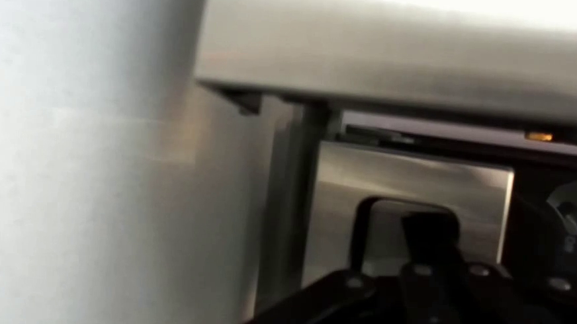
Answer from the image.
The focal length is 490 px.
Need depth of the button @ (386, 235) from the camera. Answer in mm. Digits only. 144
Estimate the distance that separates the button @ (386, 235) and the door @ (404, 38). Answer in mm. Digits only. 68
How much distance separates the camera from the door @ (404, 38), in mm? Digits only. 95
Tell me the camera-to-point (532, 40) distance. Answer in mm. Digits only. 93
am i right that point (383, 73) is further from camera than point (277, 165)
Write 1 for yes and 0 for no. 0
